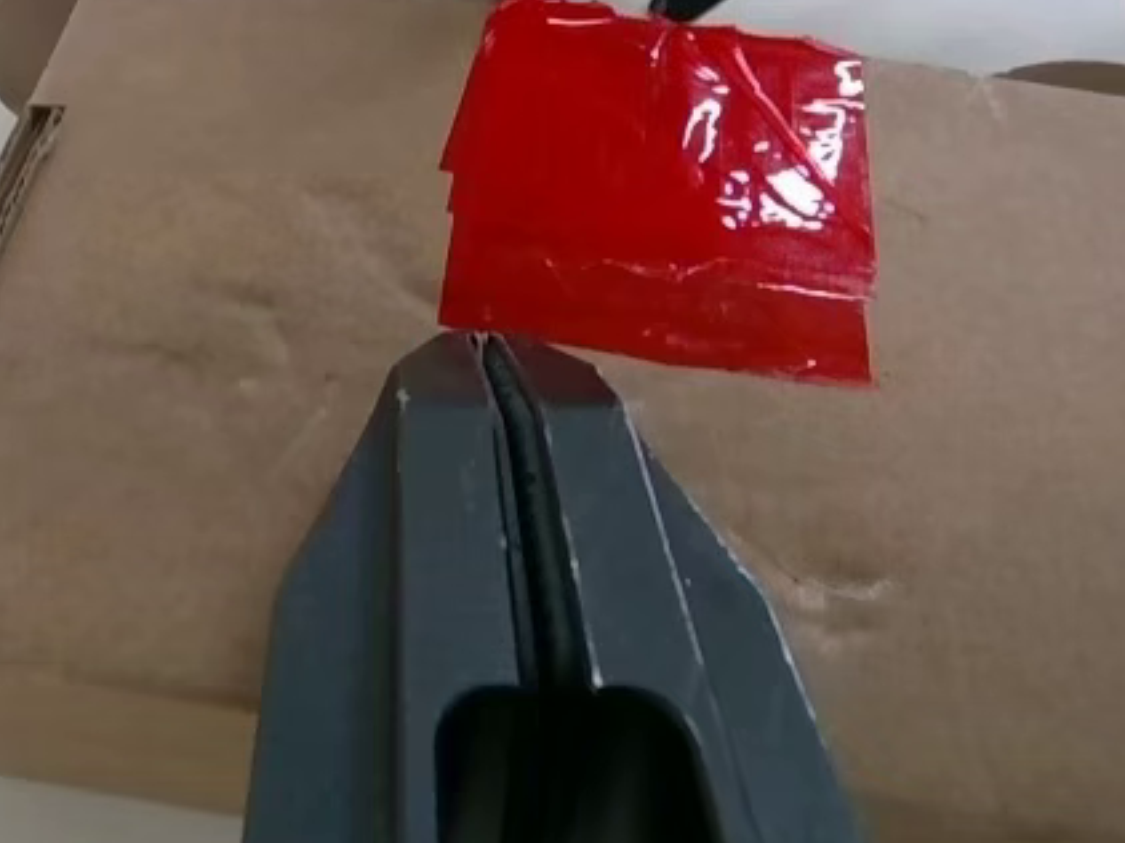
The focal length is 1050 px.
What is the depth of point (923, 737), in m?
0.088
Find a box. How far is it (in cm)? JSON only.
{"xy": [1001, 542], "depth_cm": 9.9}
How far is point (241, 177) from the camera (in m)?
0.123
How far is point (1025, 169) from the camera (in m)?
0.125
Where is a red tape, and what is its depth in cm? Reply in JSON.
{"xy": [662, 193], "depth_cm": 11.8}
